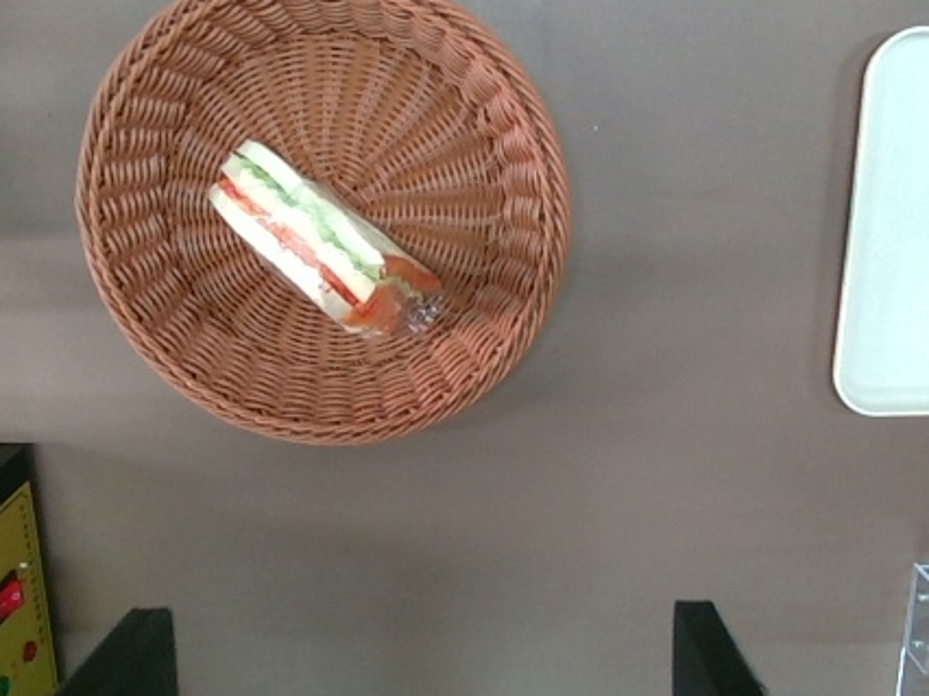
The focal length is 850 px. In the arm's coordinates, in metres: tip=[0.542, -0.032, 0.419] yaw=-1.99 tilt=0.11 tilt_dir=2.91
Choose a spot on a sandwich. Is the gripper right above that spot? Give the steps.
Sandwich: pixel (326, 238)
Spot straight below the gripper: (446, 220)
Gap right in the image ≈ -0.064 m
Gap up in the image ≈ 0.006 m (as if seen from straight overhead; perspective puts the point's pixel below the landing spot)
Image right, in the arm's axes = (cos(yaw), sin(yaw)) = (cos(-1.99), sin(-1.99)) = (-0.407, -0.913)
Image up, in the arm's axes = (-sin(yaw), cos(yaw)) = (0.913, -0.407)
Move = gap right × image right + gap up × image up = -0.064 × (-0.407, -0.913) + 0.006 × (0.913, -0.407) = (0.032, 0.056) m
Target = tip + move = (0.542, -0.032) + (0.032, 0.056) = (0.574, 0.024) m
Length of the move = √(0.032² + 0.056²) = 0.064 m
Lined up (within 0.02 m)? 0.064 ≥ 0.02, so no
